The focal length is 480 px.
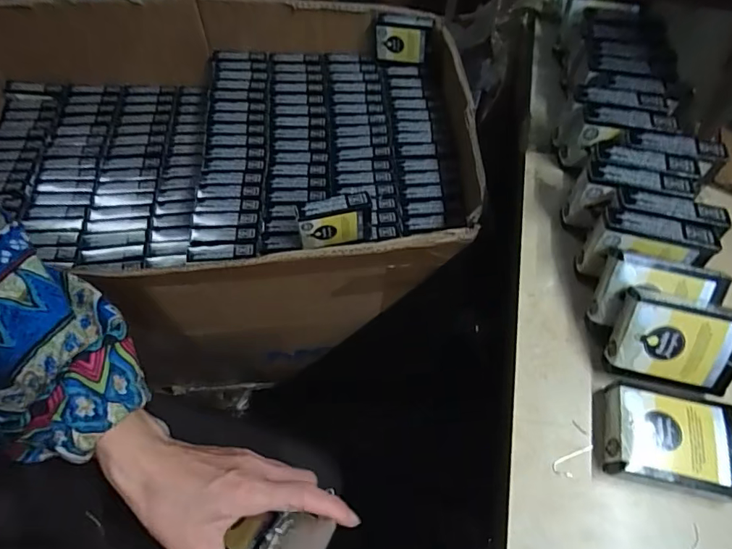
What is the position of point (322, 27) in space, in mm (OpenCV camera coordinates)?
(-54, -313, 609)

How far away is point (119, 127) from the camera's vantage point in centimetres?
62.7

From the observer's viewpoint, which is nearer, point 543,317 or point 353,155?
point 543,317

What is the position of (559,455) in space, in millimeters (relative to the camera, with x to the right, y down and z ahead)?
(121, 113, 292)

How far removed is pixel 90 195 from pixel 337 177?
313 millimetres

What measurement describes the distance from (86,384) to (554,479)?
302 millimetres

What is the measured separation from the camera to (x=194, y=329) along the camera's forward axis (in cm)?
53.2

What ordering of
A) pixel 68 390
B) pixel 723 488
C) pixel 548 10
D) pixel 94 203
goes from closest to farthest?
pixel 723 488
pixel 68 390
pixel 548 10
pixel 94 203

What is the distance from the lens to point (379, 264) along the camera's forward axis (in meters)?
0.442

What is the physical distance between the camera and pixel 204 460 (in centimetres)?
33.8

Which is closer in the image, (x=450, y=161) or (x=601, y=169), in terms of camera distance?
(x=601, y=169)

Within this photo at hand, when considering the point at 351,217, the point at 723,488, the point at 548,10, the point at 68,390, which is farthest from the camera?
the point at 548,10

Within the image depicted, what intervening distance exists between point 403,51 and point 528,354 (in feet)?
1.456

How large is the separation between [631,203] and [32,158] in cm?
66.4

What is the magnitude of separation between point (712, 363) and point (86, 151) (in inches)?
27.03

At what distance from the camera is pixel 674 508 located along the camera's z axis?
276 mm

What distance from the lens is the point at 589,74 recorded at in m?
0.397

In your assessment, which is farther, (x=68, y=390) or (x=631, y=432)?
(x=68, y=390)

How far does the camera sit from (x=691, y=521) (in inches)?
10.74

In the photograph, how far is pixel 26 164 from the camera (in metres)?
0.598

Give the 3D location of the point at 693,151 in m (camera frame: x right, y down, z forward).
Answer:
(0.243, -0.091, 0.345)

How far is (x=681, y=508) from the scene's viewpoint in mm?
276

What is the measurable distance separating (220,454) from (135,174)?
1.340 feet
